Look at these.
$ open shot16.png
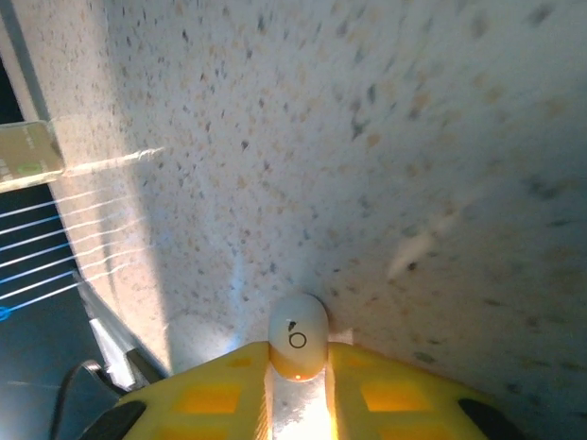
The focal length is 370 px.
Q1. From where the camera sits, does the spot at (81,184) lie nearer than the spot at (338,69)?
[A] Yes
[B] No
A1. [B]

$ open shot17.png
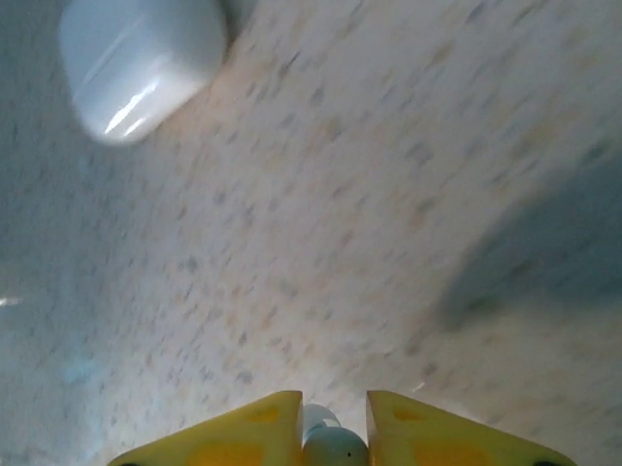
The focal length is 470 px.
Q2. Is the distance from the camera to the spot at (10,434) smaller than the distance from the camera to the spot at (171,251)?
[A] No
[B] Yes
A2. [A]

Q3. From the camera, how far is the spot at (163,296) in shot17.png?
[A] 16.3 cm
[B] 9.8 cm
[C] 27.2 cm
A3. [A]

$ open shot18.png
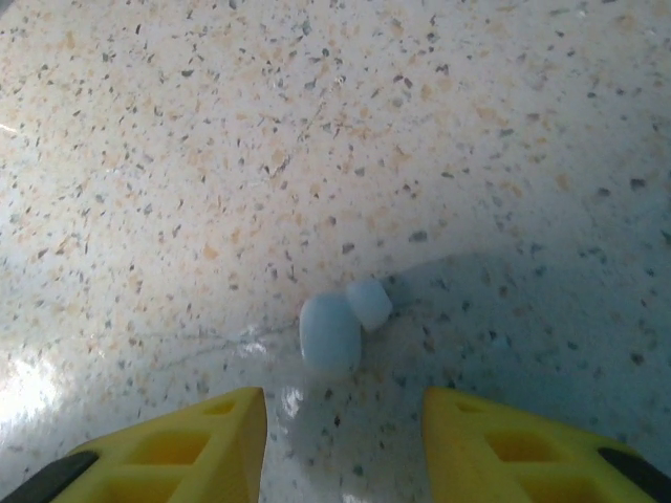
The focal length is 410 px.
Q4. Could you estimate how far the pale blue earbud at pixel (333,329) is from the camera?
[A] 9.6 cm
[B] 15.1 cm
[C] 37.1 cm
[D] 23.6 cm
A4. [A]

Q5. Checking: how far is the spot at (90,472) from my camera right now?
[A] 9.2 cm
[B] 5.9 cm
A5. [B]

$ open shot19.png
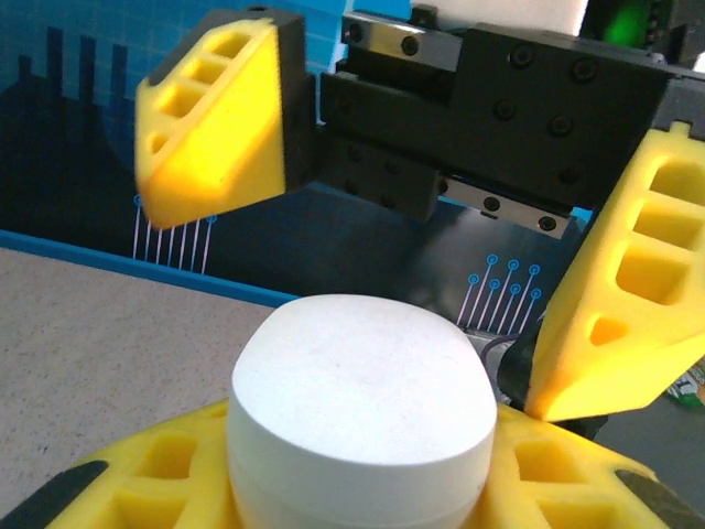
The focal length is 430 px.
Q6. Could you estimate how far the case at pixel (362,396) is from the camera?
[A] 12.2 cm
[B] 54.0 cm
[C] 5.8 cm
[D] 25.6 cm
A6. [C]

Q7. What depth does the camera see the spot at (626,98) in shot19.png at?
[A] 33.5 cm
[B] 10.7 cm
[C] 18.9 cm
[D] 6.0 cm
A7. [B]

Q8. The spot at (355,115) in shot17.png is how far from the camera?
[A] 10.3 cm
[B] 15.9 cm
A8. [A]

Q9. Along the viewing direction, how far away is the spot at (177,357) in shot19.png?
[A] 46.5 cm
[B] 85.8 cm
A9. [A]

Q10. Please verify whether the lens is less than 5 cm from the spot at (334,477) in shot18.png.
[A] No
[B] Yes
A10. [A]

